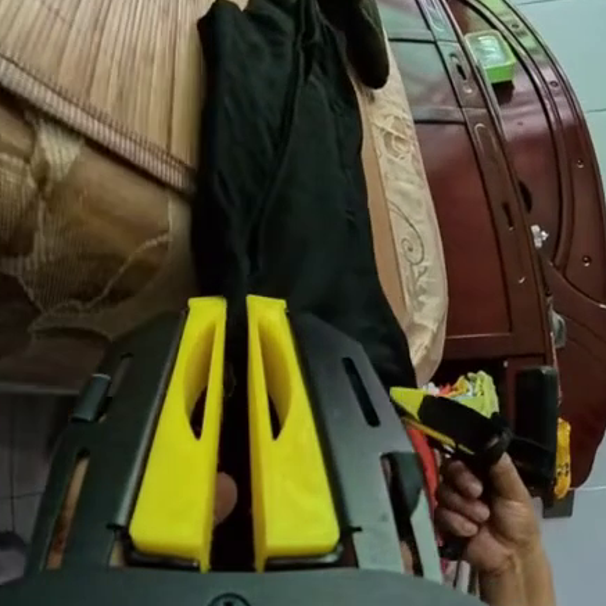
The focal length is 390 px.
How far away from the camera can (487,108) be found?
3.783 ft

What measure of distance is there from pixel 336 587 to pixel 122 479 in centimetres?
4.2

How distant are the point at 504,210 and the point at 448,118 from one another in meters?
0.339

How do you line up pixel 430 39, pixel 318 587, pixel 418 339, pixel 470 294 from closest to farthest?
pixel 318 587, pixel 418 339, pixel 470 294, pixel 430 39

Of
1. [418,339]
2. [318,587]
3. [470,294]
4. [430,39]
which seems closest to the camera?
[318,587]

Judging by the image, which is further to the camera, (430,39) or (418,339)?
(430,39)

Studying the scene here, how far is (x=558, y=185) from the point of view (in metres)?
1.196

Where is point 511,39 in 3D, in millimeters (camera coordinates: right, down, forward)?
(895, -1046, 1291)

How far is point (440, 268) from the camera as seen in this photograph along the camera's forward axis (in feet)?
3.207

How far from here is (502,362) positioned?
0.994 meters

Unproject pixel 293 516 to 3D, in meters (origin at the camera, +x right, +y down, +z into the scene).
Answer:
(-0.001, 0.039, 0.065)

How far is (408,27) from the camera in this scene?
49.61 inches

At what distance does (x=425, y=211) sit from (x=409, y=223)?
85 millimetres

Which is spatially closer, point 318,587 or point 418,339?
point 318,587

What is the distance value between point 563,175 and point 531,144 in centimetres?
15.6

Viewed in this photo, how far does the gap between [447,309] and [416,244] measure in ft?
0.651

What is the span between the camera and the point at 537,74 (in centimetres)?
125.7

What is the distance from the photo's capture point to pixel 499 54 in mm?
1250

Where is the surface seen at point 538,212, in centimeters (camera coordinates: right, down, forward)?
(79.4, -29.3, 118.4)

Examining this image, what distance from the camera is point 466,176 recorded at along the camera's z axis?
1094mm

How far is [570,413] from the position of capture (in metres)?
1.112

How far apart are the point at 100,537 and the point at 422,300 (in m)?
0.917

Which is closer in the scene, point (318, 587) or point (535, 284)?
point (318, 587)
